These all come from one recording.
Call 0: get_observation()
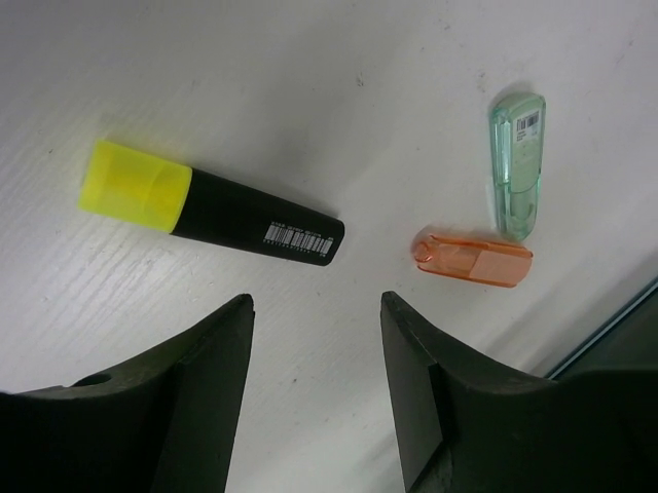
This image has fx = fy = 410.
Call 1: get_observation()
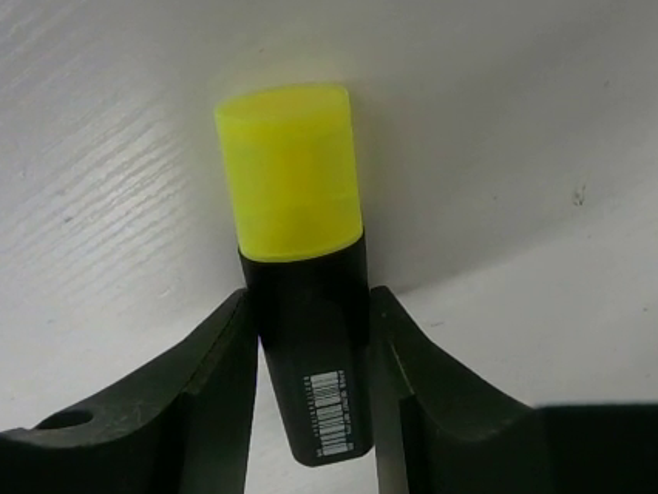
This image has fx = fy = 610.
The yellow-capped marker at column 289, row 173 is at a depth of 11.7 cm.
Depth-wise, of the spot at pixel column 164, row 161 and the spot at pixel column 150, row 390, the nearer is the spot at pixel column 150, row 390.
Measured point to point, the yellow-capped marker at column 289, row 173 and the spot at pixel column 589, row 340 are 10.4 cm apart.
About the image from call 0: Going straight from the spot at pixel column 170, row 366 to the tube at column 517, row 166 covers 19.2 cm.
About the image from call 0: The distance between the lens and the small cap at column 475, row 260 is 23.0 cm.
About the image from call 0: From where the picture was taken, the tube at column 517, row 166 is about 20.8 cm away.
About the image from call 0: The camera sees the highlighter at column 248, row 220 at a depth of 16.6 cm.
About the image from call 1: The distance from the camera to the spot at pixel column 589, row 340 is 17.0 cm.
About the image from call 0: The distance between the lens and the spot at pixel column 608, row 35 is 20.6 cm.
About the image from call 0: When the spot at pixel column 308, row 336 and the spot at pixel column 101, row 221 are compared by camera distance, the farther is the spot at pixel column 308, row 336.
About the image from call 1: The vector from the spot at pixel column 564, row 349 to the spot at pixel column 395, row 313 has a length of 7.4 cm.
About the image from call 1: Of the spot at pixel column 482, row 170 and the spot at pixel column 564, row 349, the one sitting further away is the spot at pixel column 564, row 349.
